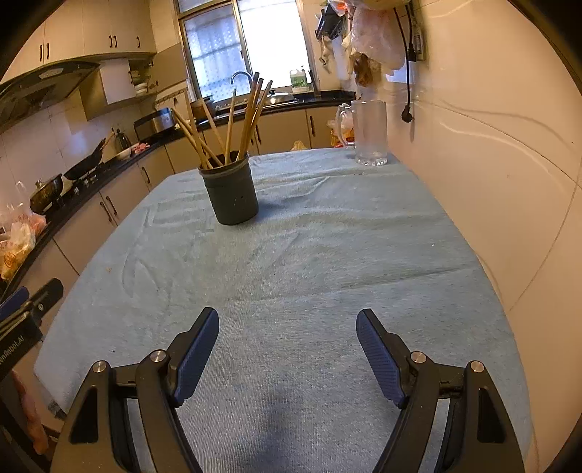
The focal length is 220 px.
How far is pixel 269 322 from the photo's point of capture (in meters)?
0.21

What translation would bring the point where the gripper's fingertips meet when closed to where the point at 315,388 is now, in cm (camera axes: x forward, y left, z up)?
(2.3, -2.2, -7.2)

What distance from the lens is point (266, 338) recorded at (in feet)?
0.64

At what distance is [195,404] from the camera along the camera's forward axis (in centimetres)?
14.8

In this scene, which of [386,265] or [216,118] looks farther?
[216,118]

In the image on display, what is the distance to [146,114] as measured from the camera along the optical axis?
161.0 cm

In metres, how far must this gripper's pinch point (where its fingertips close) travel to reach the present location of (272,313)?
0.09

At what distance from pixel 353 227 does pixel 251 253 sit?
14.2 cm

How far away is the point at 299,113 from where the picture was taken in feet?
4.06

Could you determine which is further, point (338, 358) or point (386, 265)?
point (386, 265)

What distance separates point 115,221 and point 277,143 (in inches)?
44.71

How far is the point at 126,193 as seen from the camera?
3.443ft

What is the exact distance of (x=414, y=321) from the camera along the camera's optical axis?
0.585 feet

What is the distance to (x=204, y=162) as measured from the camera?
311 mm

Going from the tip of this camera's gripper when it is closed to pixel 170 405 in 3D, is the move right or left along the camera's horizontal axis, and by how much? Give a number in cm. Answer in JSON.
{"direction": "left", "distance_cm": 3.9}

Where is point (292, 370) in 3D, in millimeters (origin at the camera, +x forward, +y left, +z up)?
(168, -5, -99)

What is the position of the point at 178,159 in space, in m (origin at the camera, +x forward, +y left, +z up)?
(1.469, 0.832, 0.704)

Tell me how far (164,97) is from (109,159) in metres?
0.80

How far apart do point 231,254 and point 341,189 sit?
0.22 m

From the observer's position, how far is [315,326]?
0.20 metres

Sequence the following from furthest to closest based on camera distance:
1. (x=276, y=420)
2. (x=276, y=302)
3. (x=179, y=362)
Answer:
(x=276, y=302)
(x=276, y=420)
(x=179, y=362)

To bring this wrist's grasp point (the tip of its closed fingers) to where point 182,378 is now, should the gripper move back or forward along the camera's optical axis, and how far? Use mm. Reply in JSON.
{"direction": "back", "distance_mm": 63}

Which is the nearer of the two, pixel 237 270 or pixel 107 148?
pixel 237 270

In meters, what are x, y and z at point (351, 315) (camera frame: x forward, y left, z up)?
(0.198, -0.062, -0.061)

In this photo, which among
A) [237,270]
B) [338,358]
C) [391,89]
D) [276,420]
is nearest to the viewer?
[276,420]

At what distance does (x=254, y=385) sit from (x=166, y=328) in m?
0.12

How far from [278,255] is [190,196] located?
0.31 metres
